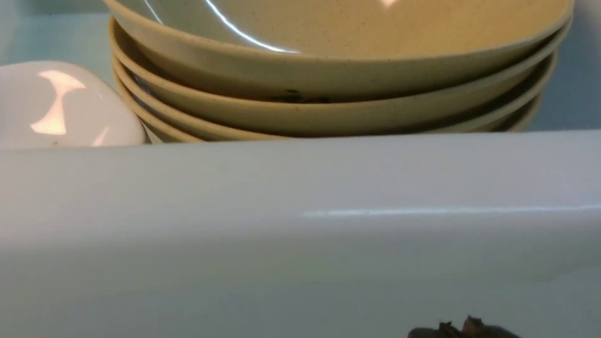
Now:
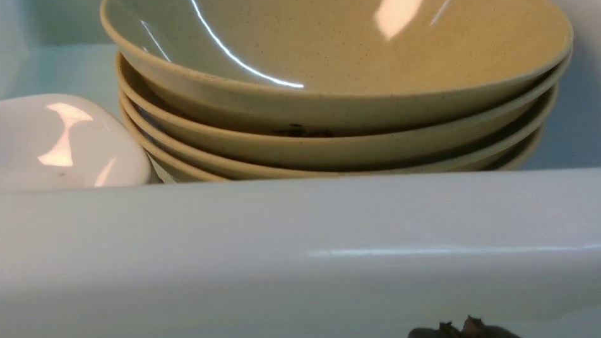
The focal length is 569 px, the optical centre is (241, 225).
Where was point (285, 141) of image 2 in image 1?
[281, 107]
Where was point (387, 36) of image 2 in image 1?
[386, 3]
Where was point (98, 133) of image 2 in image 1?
[91, 101]
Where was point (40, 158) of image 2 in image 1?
[33, 126]
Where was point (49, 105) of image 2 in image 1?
[41, 73]
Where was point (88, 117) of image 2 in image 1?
[81, 84]
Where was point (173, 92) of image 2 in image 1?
[167, 57]
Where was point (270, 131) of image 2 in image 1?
[266, 97]
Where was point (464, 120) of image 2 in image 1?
[463, 86]
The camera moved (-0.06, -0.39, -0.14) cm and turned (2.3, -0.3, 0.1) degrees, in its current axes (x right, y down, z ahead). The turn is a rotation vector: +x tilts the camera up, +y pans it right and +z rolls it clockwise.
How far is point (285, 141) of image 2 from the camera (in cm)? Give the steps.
Same point in image 1: (281, 107)
Lens distortion: small
Without the rotation = (281, 107) rotated by (-2.3, 0.3, -0.1) degrees = (284, 131)
Shift in y = 131 - 141 = -10 px
Pixels from centre = 131 - 225 = -94 px
Depth = (focal length * move down - pixels from centre * move ahead) / shift = (569 * (-0.39) - (-94) * (-0.14)) / (-10) = (-221.91 - 13.16) / (-10) = -235.07 / (-10) = 23.5 cm
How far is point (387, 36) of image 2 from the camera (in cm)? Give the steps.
Same point in image 1: (386, 3)
Lens distortion: small
Without the rotation = (386, 3) rotated by (-2.3, 0.3, -0.1) degrees = (387, 28)
Shift in y = 28 - 36 = -8 px, too small to triangulate
Depth by eye ≈ 35.6 cm
